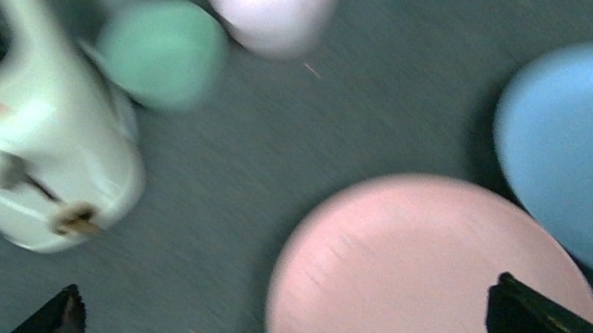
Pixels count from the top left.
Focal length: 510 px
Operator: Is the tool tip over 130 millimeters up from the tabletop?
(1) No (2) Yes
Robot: (2)
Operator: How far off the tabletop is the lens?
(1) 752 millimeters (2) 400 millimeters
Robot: (2)
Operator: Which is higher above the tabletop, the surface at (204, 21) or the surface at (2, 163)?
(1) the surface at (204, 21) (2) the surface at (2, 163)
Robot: (2)
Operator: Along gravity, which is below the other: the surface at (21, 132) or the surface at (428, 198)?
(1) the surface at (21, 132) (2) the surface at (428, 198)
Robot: (2)
